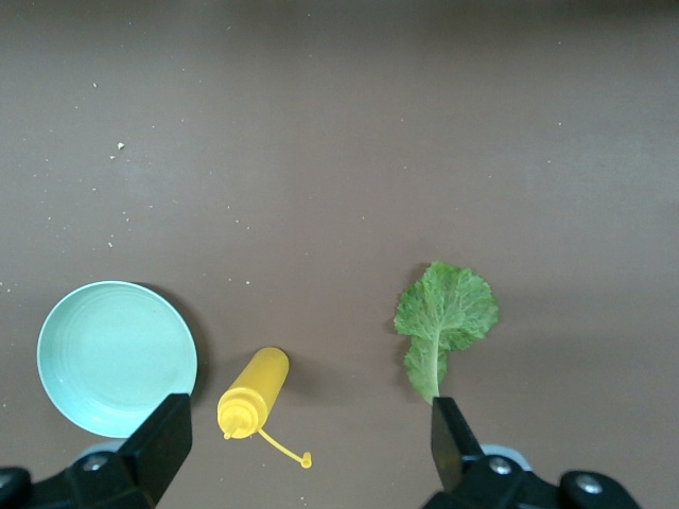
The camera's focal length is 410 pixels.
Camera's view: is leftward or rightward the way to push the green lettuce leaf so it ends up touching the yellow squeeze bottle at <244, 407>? Leftward
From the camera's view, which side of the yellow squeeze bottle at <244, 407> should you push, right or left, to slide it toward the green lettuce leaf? Left
